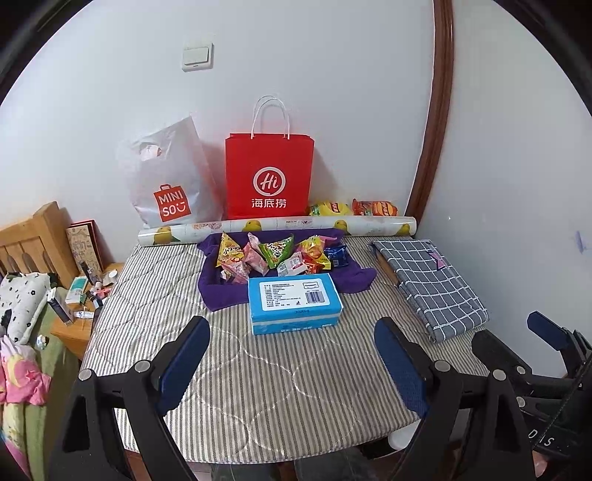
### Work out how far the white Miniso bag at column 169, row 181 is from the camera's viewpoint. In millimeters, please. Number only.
491

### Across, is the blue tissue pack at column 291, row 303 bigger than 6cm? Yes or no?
yes

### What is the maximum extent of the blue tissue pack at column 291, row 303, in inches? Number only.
6.1

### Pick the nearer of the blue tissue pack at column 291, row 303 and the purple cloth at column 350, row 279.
blue tissue pack

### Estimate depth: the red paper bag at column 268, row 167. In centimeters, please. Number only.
55.8

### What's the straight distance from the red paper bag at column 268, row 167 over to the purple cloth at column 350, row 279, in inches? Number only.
13.7

